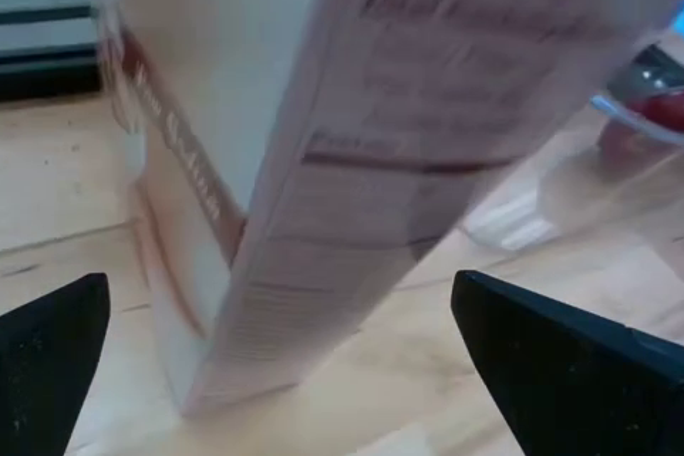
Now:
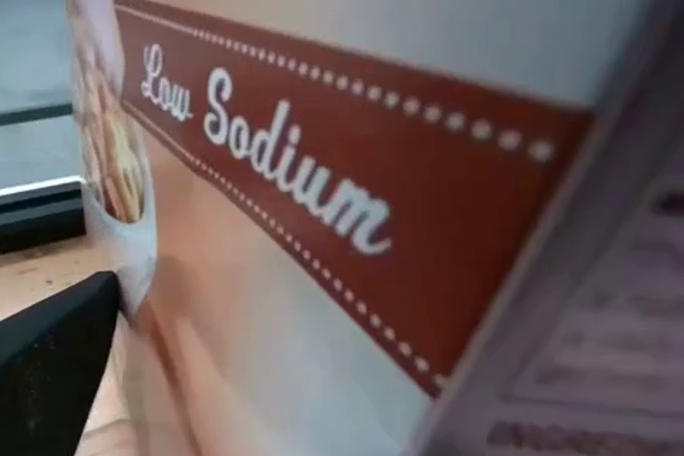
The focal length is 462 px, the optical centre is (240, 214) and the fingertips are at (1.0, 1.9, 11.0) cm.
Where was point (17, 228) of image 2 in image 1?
[41, 76]
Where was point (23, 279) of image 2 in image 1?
[50, 119]
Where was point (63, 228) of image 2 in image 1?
[80, 81]
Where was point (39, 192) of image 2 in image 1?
[58, 49]
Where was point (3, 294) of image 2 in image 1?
[33, 129]
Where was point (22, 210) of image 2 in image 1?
[44, 62]
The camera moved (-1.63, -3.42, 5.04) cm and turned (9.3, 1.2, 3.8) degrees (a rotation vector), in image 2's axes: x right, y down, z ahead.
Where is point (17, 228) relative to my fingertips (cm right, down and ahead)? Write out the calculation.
Match in image 1: (41, 76)
Lens distortion: small
Without the rotation = (41, 76) rotated by (-9.3, -1.2, -3.8) degrees = (30, 167)
Disparity in y = 167 - 228 = -61 px
Pixels from centre = 167 - 214 = -47 px
Depth = (focal length · move down - pixels from centre · move ahead) / disparity = (462 · (-3.42) - (-47) · 5.04) / (-61) = (-1580.04 - (-236.88)) / (-61) = -1343.16 / (-61) = 22.0 cm
Right of the camera = (x - centre x) · depth / focal length = (17 - 240) · 22.0 / 462 = -10.6 cm
Down from the camera = (y - centre y) · depth / focal length = (228 - 214) · 22.0 / 462 = 0.7 cm
Offset = (right, down, depth) - fingertips = (-10.6, 0.7, 22.0) - (1.0, 1.9, 11.0) = (-11.6, -1.2, 11.0) cm
Between the fingers? no
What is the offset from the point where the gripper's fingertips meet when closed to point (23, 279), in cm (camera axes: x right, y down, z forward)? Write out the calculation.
Match in image 1: (50, 119)
Lens distortion: small
Without the rotation = (50, 119) rotated by (-9.3, -1.2, -3.8) degrees = (39, 208)
Disparity in y = 208 - 279 = -71 px
Pixels from centre = 208 - 214 = -6 px
Depth = (focal length · move down - pixels from centre · move ahead) / disparity = (462 · (-3.42) - (-6) · 5.04) / (-71) = (-1580.04 - (-30.24)) / (-71) = -1549.8 / (-71) = 21.8 cm
Right of the camera = (x - centre x) · depth / focal length = (23 - 240) · 21.8 / 462 = -10.2 cm
Down from the camera = (y - centre y) · depth / focal length = (279 - 214) · 21.8 / 462 = 3.1 cm
Offset = (right, down, depth) - fingertips = (-10.2, 3.1, 21.8) - (1.0, 1.9, 11.0) = (-11.2, 1.2, 10.8) cm
Between the fingers? no
